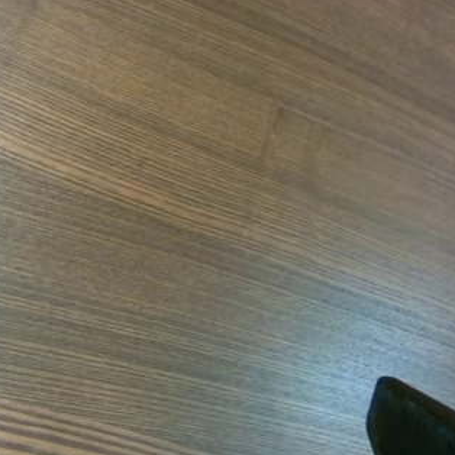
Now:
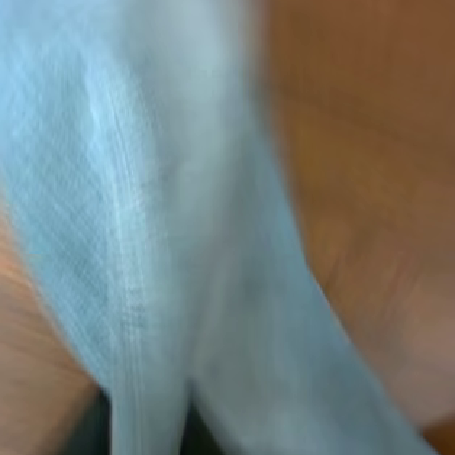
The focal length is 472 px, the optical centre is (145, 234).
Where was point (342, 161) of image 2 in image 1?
[260, 60]
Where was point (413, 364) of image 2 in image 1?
[326, 202]
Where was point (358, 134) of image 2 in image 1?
[268, 41]
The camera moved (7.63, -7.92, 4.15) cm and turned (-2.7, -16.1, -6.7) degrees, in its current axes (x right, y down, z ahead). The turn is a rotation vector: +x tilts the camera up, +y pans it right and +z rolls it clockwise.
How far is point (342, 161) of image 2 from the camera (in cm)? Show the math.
Same point in image 1: (260, 60)
Lens distortion: small
Without the rotation = (260, 60) rotated by (2.7, 16.1, 6.7) degrees = (444, 35)
Disparity in y = 35 - 161 = -126 px
Pixels from centre = 35 - 234 = -199 px
Depth = (focal length · move down - pixels from centre · move ahead) / disparity = (472 · (-7.92) - (-199) · 4.15) / (-126) = (-3738.24 - (-825.85)) / (-126) = -2912.39 / (-126) = 23.1 cm
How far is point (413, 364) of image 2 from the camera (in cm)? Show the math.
Same point in image 1: (326, 202)
Lens distortion: small
Without the rotation = (326, 202) rotated by (2.7, 16.1, 6.7) degrees = (507, 206)
Disparity in y = 206 - 364 = -158 px
Pixels from centre = 206 - 234 = -28 px
Depth = (focal length · move down - pixels from centre · move ahead) / disparity = (472 · (-7.92) - (-28) · 4.15) / (-158) = (-3738.24 - (-116.2)) / (-158) = -3622.04 / (-158) = 22.9 cm
